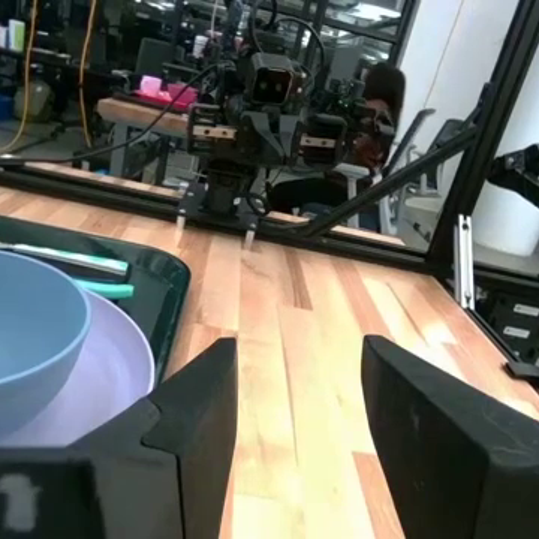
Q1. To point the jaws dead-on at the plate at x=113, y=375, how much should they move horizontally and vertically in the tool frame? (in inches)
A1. 4.5 in left and 5.0 in down

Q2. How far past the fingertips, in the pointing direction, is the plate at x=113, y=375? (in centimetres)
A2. 19.9 cm

